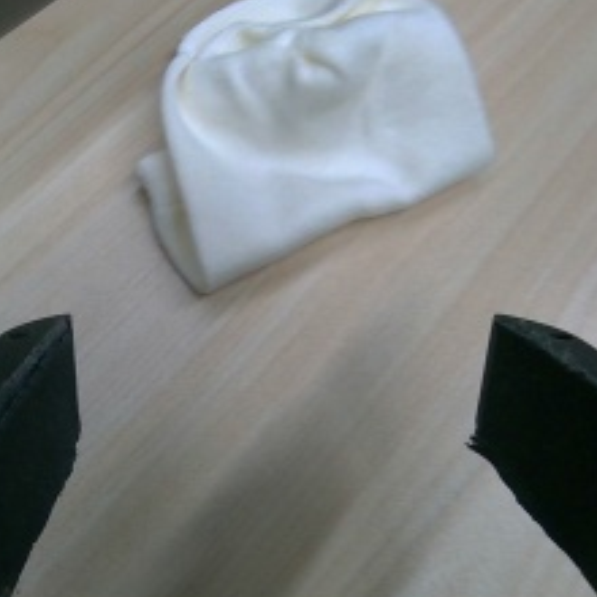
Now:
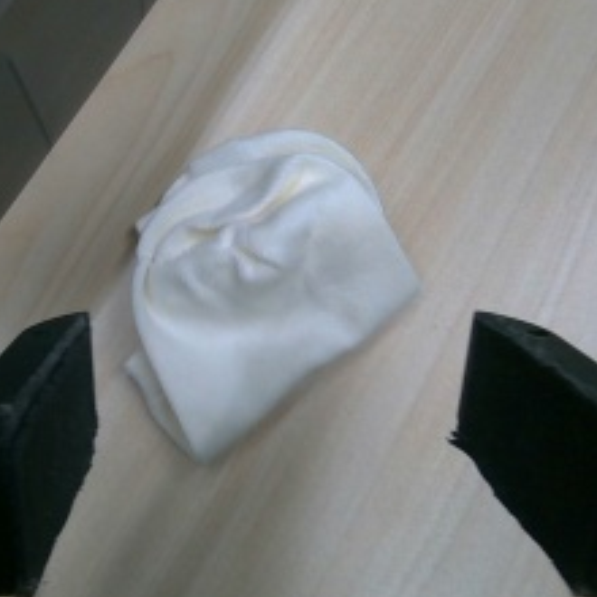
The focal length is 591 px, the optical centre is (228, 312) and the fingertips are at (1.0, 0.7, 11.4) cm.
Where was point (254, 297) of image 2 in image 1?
[304, 116]
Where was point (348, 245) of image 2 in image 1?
[420, 80]
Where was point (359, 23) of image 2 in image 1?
out of view
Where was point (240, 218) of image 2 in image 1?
[304, 24]
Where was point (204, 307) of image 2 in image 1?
[244, 118]
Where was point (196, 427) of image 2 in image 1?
[212, 248]
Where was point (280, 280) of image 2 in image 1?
[338, 99]
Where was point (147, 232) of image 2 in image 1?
[195, 32]
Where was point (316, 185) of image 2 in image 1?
[397, 10]
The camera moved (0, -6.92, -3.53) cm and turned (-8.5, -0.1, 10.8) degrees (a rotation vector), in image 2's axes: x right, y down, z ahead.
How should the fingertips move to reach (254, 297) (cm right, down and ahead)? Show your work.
In image 1: (304, 116)
Lens distortion: small
With the camera's turn undone = (304, 116) rotated by (8.5, 0.1, -10.8) degrees = (261, 1)
Parallax in y = 1 - 297 = -296 px
Pixels from centre = 1 - 312 = -311 px
Depth = (focal length * move down - pixels from centre * move ahead) / parallax = (591 * (-6.92) - (-311) * (-3.53)) / (-296) = (-4089.72 - 1097.83) / (-296) = -5187.55 / (-296) = 17.5 cm
Right of the camera = (x - centre x) * depth / focal length = (254 - 228) * 17.5 / 591 = 0.8 cm
Down from the camera = (y - centre y) * depth / focal length = (297 - 312) * 17.5 / 591 = -0.4 cm
Offset = (right, down, depth) - fingertips = (0.8, -0.4, 17.5) - (1.0, 0.7, 11.4) = (-0.2, -1.1, 6.1) cm
Would the fingertips close on that exact spot? no
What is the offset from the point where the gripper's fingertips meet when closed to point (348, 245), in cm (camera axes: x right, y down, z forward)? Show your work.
In image 1: (420, 80)
Lens distortion: small
With the camera's turn undone = (420, 80) rotated by (8.5, 0.1, -10.8) degrees = (377, -64)
Parallax in y = -64 - 245 = -309 px
Pixels from centre = -64 - 312 = -376 px
Depth = (focal length * move down - pixels from centre * move ahead) / parallax = (591 * (-6.92) - (-376) * (-3.53)) / (-309) = (-4089.72 - 1327.28) / (-309) = -5417 / (-309) = 17.5 cm
Right of the camera = (x - centre x) * depth / focal length = (348 - 228) * 17.5 / 591 = 3.6 cm
Down from the camera = (y - centre y) * depth / focal length = (245 - 312) * 17.5 / 591 = -2.0 cm
Offset = (right, down, depth) - fingertips = (3.6, -2.0, 17.5) - (1.0, 0.7, 11.4) = (2.6, -2.7, 6.1) cm
Would the fingertips close on that exact spot? no
